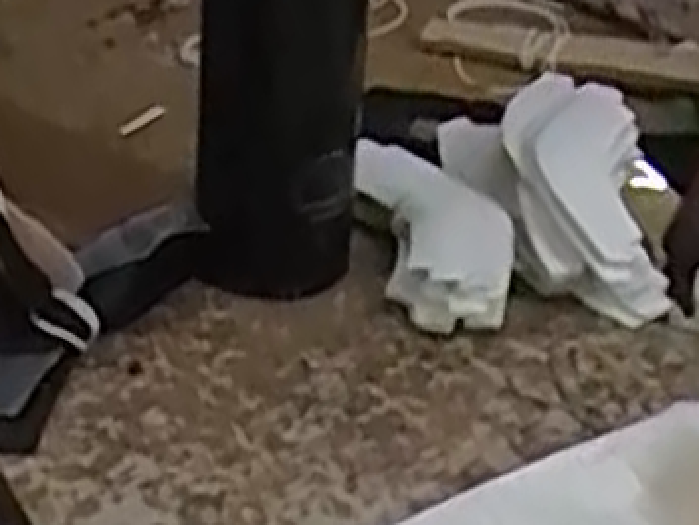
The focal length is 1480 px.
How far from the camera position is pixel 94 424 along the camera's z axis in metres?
0.511

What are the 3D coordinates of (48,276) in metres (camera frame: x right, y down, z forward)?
(-0.112, 0.005, 0.548)

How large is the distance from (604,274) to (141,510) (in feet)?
0.692

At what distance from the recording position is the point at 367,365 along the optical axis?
22.10 inches

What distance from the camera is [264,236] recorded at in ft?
1.981

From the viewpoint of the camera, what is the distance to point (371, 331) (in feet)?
1.924

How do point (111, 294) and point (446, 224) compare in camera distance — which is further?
point (446, 224)

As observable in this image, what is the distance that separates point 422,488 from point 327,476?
1.26 inches

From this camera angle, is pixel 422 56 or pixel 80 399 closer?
pixel 80 399

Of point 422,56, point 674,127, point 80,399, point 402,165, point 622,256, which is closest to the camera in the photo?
point 80,399

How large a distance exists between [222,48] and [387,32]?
0.851 feet

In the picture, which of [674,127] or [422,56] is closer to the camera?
[674,127]

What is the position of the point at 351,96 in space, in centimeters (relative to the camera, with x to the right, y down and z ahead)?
(0.1, -6.8, 59.9)

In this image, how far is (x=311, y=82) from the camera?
589 millimetres

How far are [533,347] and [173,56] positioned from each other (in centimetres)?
33.8

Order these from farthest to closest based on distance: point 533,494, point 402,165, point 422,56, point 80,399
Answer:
point 422,56
point 402,165
point 80,399
point 533,494

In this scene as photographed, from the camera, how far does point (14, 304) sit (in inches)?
20.99

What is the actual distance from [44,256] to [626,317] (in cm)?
23.1

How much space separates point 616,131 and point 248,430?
0.234m

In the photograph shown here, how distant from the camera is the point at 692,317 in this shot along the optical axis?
602mm

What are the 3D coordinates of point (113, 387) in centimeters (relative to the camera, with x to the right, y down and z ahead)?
(-8.5, 4.5, 53.4)

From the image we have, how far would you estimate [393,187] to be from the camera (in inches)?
25.58

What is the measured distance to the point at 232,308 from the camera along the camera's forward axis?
0.589 meters
